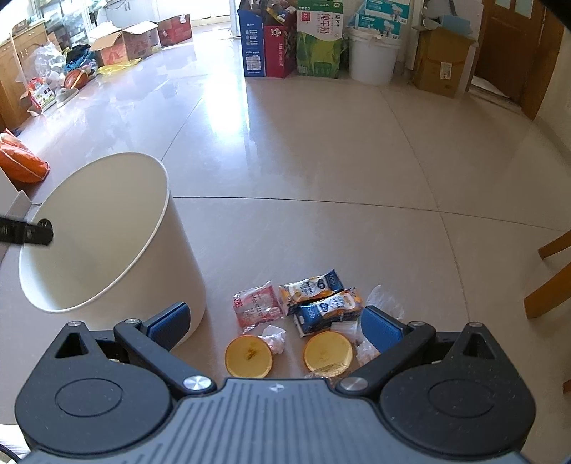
When the surface at <346, 81> and the surface at <299, 330> are compared by distance to the camera, the closer is the surface at <299, 330>.
The real-world distance between the surface at <346, 81> and the surface at <362, 75> is approximately 8.4 centimetres.
The estimated depth of the surface at <65, 134> from the camera is 93.6 centimetres.
From the viewpoint of this photo, the surface at <481, 302> is 45.2 centimetres away.
The z-distance from the camera to the surface at <362, 75> is 101.4 centimetres.
